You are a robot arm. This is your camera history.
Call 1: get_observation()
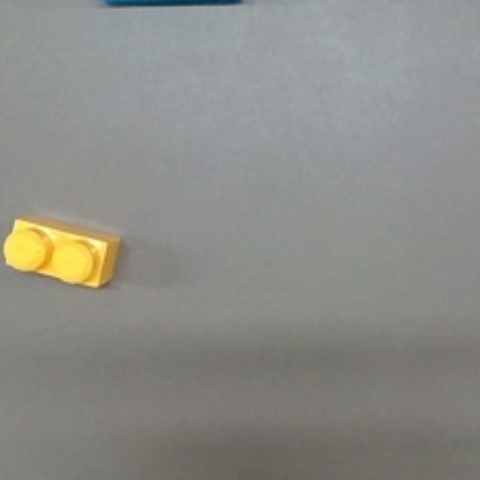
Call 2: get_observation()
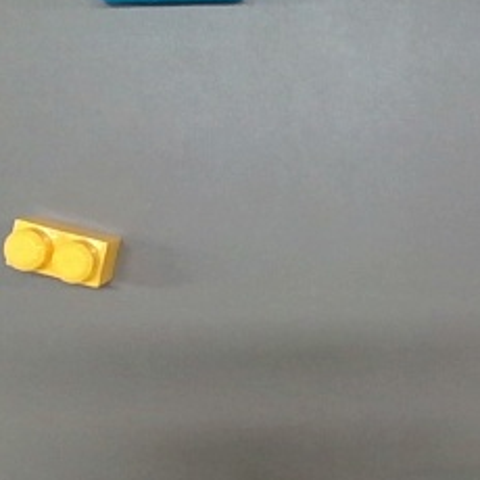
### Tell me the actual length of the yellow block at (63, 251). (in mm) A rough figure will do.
Around 70 mm.

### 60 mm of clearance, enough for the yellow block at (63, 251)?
Yes.

